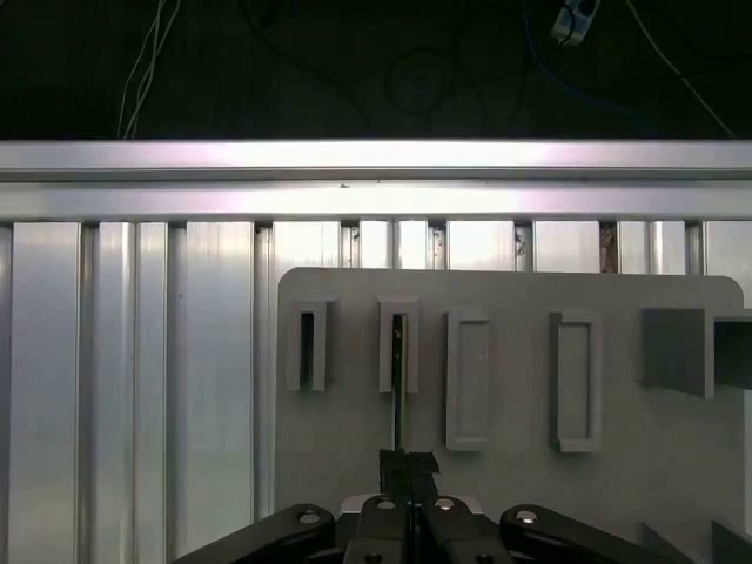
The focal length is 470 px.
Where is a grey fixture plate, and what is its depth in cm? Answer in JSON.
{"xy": [664, 467], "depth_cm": 20.3}
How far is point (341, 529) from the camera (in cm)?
10.7
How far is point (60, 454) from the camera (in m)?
0.210
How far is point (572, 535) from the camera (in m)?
0.101
